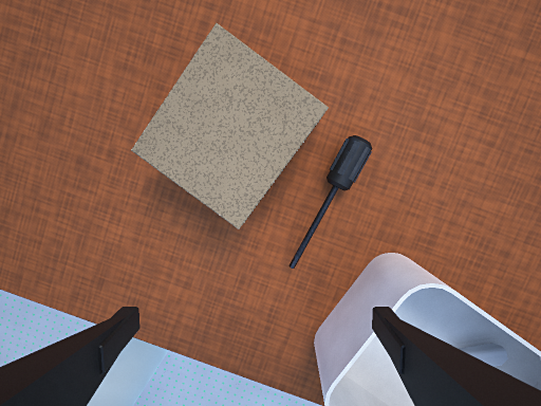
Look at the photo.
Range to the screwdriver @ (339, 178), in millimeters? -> 255 millimeters, roughly.
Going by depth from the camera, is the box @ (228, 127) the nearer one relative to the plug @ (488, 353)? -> Yes
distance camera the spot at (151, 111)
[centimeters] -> Around 27.8 centimeters.
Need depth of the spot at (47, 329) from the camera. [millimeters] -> I'd say 1141 millimeters.
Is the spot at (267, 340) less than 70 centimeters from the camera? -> Yes
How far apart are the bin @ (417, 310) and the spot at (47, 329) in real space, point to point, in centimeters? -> approx 132.8 centimeters
